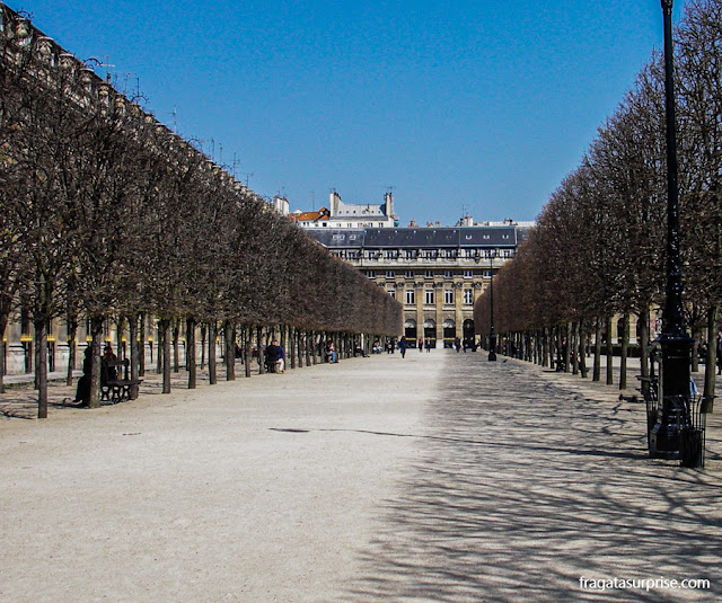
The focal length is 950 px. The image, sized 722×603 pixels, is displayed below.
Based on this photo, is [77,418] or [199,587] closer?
[199,587]

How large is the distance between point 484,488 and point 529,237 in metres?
47.6

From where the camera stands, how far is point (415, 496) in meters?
9.70

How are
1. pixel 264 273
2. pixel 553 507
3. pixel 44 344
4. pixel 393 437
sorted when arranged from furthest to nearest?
pixel 264 273 > pixel 44 344 > pixel 393 437 > pixel 553 507

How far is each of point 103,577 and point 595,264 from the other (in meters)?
24.6

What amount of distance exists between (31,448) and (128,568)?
8.23m

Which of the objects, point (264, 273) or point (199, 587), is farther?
point (264, 273)

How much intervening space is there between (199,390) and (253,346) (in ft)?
157

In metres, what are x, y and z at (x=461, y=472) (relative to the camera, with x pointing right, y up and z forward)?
(1.21, -2.06, 11.41)

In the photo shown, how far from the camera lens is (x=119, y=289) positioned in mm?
21812

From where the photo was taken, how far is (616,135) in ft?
91.6

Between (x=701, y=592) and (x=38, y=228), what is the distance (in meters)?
15.3

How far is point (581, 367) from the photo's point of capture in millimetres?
40469

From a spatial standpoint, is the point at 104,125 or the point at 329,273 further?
the point at 329,273

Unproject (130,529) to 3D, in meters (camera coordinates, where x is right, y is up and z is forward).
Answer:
(-1.95, -1.93, 8.05)

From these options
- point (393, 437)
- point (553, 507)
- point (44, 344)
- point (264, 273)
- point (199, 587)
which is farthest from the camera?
point (264, 273)

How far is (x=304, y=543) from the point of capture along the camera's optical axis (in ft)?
24.5

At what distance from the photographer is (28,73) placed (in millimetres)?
20016

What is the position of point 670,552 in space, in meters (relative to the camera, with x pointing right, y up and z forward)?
(2.32, -1.89, 7.13)

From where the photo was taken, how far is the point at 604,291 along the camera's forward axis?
2820 cm

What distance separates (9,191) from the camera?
17.4 meters

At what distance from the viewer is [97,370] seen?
72.7ft

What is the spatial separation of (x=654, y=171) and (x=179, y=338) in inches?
1709
